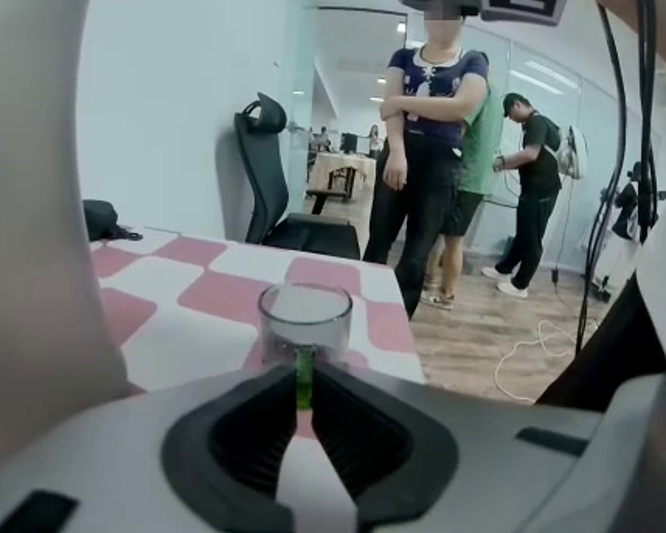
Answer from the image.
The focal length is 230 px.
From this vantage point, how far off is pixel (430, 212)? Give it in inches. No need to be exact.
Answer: Around 39 inches
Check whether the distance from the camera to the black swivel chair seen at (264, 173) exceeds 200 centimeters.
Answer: No
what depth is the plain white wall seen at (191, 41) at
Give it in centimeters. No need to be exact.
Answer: Around 45 centimeters
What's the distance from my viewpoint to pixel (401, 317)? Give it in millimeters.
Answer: Around 218 millimeters
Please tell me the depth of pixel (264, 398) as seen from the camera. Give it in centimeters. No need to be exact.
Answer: Around 8 centimeters
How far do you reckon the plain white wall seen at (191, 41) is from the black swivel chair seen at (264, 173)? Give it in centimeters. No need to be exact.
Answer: Around 60 centimeters
